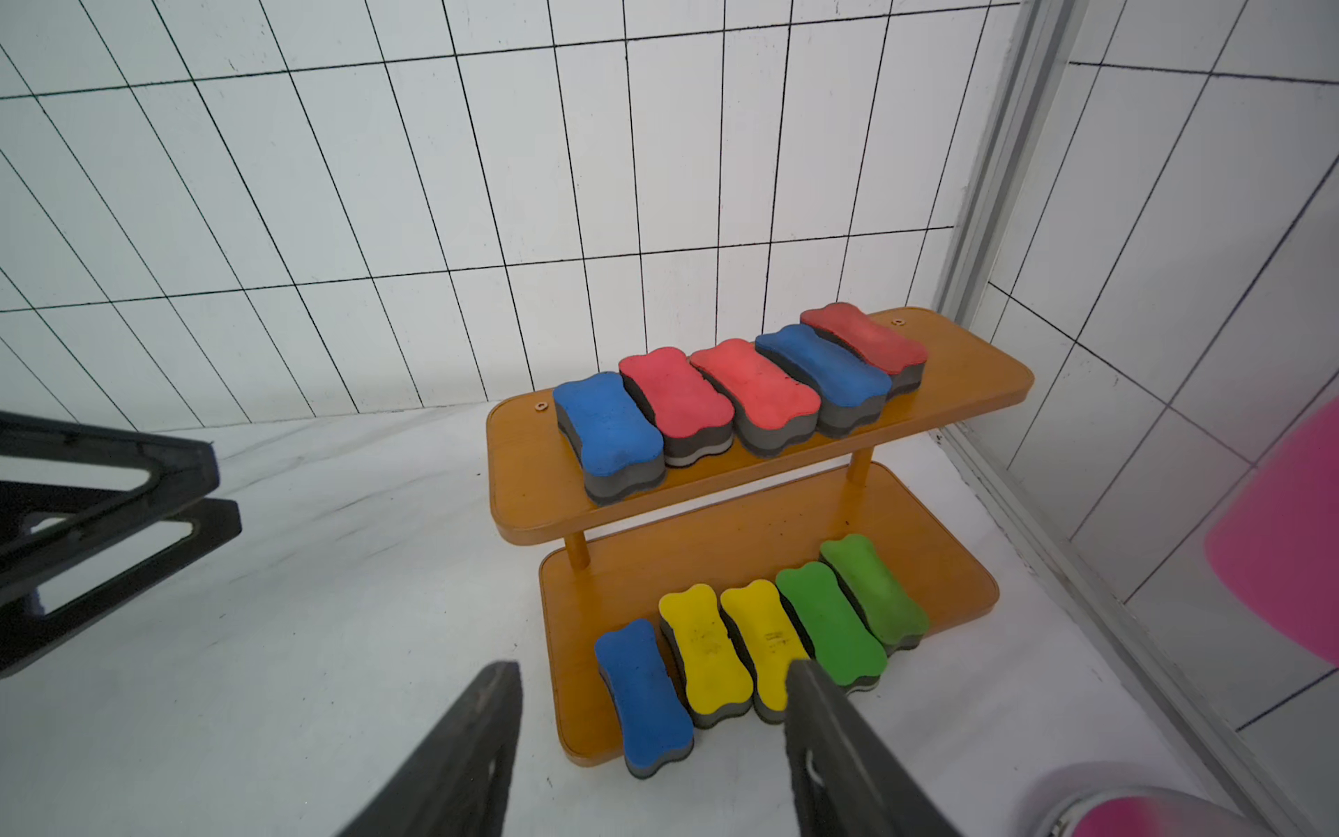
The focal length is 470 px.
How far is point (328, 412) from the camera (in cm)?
56.2
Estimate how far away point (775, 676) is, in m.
0.261
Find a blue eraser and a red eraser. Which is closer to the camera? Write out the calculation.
Blue eraser: at (653, 716), depth ≈ 25.1 cm
Red eraser: at (690, 408), depth ≈ 22.8 cm
Comparison: 22.8 < 25.1
Closer: red eraser
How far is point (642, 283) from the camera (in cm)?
49.0
